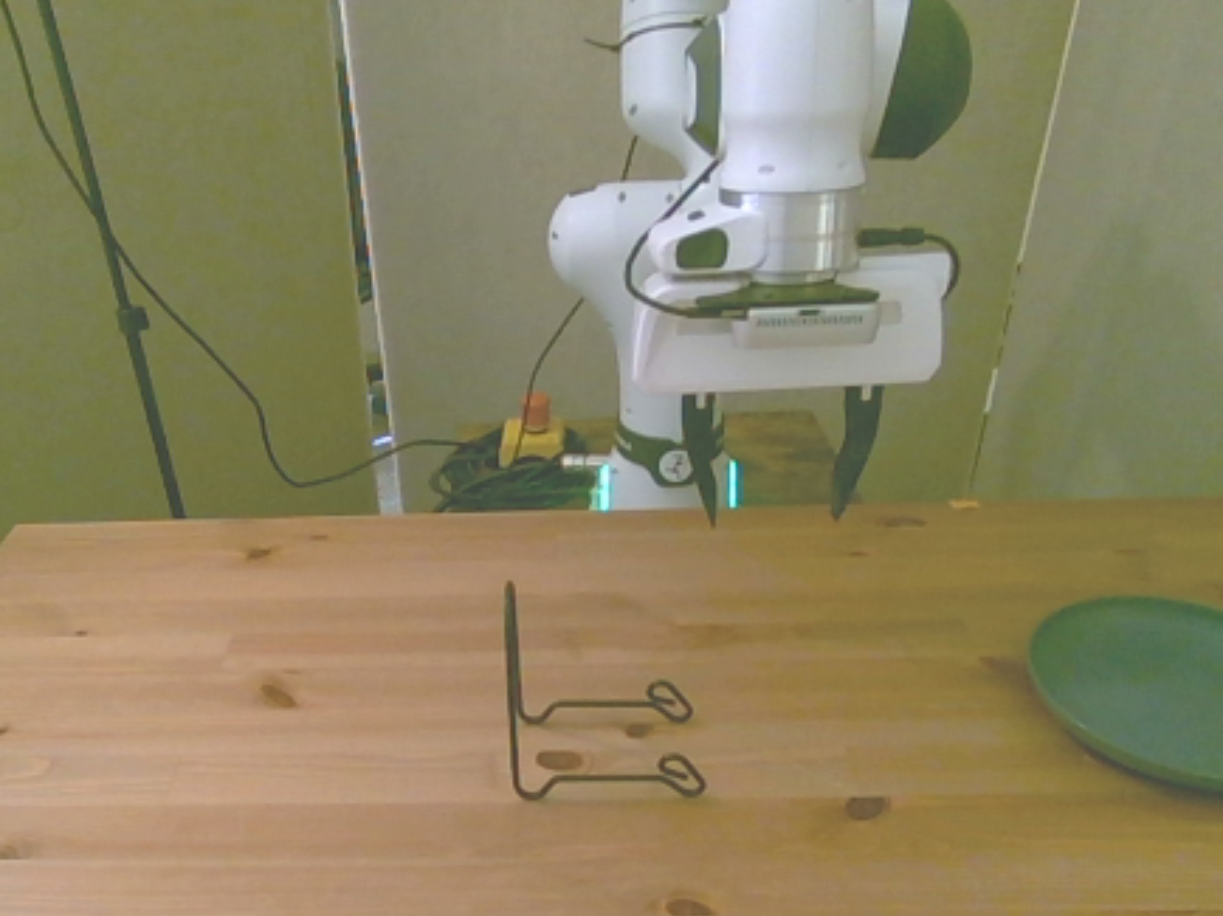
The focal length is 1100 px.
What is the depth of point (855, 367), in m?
0.71
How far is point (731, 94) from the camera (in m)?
0.64
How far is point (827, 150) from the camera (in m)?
0.63
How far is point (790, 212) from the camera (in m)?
0.64
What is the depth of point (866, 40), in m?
0.61
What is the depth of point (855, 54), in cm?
60.8
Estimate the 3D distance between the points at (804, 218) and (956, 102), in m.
0.16
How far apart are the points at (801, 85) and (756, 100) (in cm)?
2.6
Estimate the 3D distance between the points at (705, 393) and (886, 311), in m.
0.12
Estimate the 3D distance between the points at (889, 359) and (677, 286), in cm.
14.7
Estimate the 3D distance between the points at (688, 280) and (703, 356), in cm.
5.4
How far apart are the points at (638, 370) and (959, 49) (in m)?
0.28
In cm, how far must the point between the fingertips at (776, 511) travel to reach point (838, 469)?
5.1
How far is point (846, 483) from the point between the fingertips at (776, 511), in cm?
5.1
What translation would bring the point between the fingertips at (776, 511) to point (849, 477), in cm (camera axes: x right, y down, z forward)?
4.4, -2.1, -2.5
